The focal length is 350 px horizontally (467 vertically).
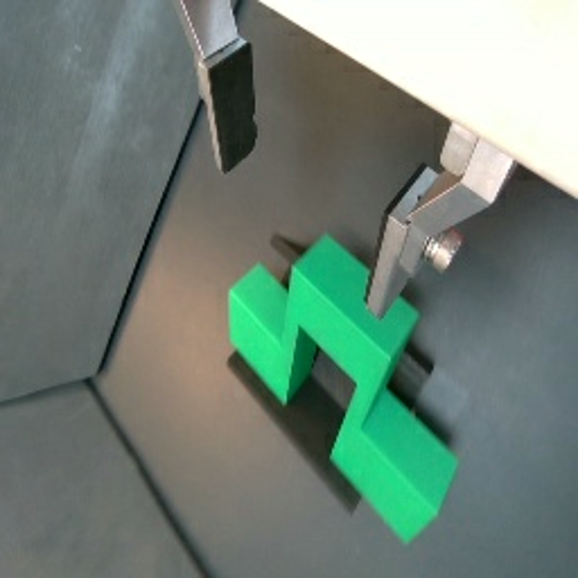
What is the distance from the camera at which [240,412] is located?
12.09 inches

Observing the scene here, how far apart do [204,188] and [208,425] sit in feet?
0.542

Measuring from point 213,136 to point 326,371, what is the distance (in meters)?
0.162

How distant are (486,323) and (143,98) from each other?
0.312 meters

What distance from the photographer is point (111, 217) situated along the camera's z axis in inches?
13.47

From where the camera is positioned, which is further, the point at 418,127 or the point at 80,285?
the point at 80,285

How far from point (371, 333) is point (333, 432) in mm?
101

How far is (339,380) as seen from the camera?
0.857 ft

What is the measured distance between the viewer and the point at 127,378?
1.216 feet

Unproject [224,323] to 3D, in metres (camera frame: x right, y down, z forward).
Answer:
(-0.052, 0.024, 0.317)

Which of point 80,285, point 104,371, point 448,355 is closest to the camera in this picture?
point 448,355

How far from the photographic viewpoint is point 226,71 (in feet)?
0.457

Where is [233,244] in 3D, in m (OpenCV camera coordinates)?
(-0.044, -0.029, 0.315)

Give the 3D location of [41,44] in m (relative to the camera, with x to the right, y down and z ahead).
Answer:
(-0.204, -0.155, 0.295)

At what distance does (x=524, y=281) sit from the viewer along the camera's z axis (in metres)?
0.217

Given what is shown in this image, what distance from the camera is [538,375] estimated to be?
8.36 inches

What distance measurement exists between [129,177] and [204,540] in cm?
26.5

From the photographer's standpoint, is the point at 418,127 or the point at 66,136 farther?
the point at 66,136

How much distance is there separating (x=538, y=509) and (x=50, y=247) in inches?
16.58

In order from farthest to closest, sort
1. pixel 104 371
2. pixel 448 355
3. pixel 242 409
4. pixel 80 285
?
pixel 104 371, pixel 80 285, pixel 242 409, pixel 448 355

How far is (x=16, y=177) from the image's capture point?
1.044 feet

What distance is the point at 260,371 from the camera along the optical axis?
0.259 metres

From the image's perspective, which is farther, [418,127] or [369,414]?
[418,127]
